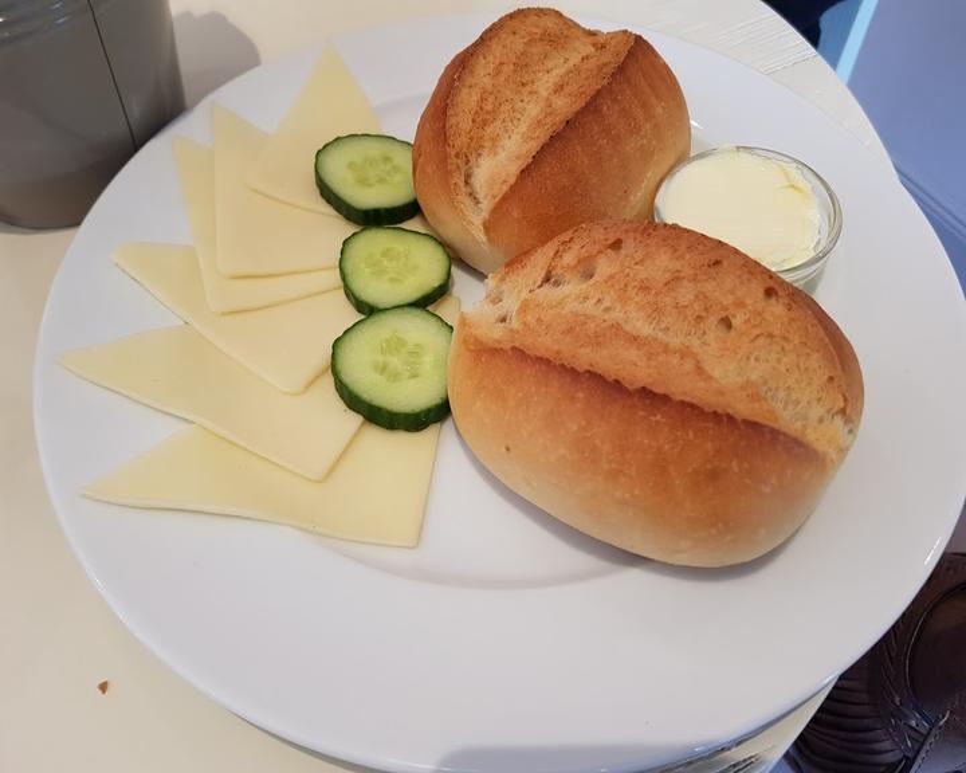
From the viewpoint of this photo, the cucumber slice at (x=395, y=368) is 41.0 cm away.
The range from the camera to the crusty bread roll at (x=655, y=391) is 36.0 cm.
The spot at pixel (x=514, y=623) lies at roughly 36.7 cm from the camera.
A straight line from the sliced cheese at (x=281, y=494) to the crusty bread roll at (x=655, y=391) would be 11.1 cm long.
